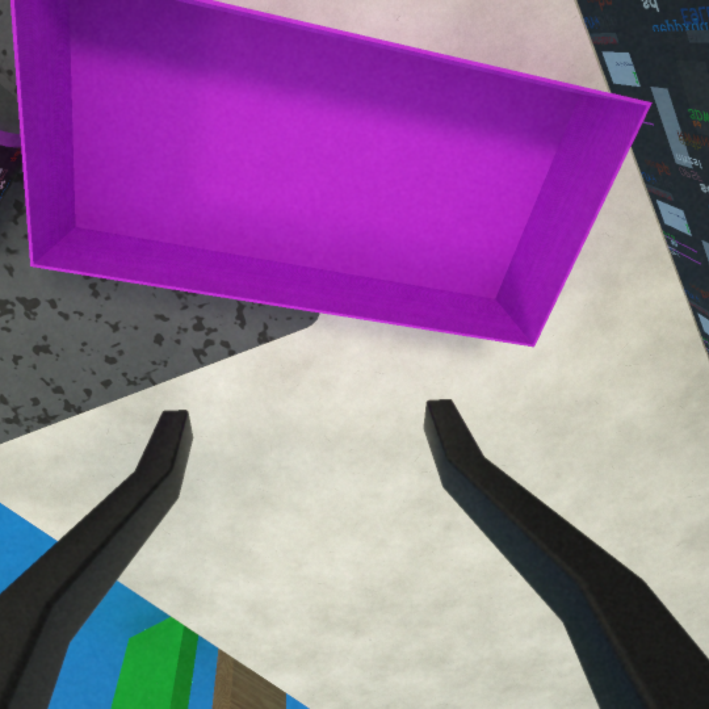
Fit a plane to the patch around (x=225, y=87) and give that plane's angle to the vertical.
around 90°
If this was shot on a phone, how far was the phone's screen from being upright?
around 58°
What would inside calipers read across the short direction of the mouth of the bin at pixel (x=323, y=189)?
around 12.8 cm
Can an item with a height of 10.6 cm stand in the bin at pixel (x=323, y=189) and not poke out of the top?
no
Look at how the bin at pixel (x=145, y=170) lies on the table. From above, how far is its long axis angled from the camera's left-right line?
around 14°
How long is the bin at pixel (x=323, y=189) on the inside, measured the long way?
around 27.6 cm
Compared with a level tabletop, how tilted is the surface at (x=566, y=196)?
around 90°
